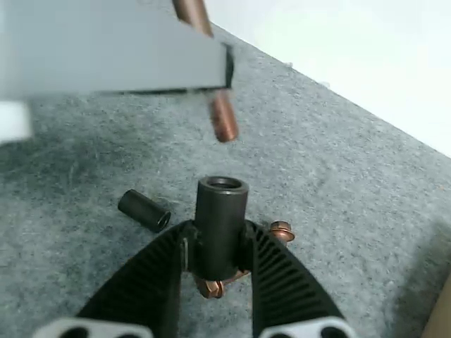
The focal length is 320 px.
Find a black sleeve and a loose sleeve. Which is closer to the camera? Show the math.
Black sleeve: at (222, 212), depth ≈ 11.5 cm
Loose sleeve: at (142, 210), depth ≈ 22.0 cm
Compare the depths: 11.5 < 22.0
Answer: black sleeve
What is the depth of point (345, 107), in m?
0.43
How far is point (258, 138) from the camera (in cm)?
33.3
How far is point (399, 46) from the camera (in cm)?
38.6
